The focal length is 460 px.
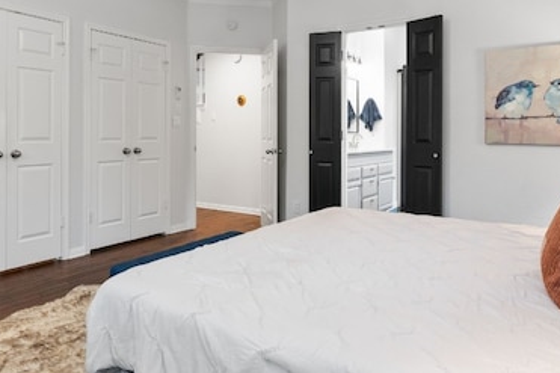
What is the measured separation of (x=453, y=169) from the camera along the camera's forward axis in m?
3.76

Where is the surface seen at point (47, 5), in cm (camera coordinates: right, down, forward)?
(-190, -148, 356)

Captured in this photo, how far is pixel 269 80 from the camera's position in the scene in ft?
15.1

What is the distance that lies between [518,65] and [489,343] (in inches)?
116

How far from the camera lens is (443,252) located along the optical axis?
179 cm

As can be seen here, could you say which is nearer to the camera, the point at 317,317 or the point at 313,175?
the point at 317,317

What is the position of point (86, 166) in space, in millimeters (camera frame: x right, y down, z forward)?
(-1714, -184, 4004)

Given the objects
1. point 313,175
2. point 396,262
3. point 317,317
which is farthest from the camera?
point 313,175

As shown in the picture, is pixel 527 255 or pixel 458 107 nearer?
pixel 527 255

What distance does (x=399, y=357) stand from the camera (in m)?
1.01

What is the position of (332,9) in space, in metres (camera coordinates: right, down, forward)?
(0.50, -1.67, 4.19)

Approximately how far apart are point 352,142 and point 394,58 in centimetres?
168

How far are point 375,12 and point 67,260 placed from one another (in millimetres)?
3429

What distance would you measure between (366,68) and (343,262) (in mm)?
4661

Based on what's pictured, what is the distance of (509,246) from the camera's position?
74.4 inches

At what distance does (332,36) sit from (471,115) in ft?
4.60

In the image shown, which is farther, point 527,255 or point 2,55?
point 2,55

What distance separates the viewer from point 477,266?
162 centimetres

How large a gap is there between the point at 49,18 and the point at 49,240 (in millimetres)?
1823

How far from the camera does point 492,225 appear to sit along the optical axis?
228 centimetres

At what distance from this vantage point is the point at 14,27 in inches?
132

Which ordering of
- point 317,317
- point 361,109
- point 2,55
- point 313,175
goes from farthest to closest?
point 361,109
point 313,175
point 2,55
point 317,317

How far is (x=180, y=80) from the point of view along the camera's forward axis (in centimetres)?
485
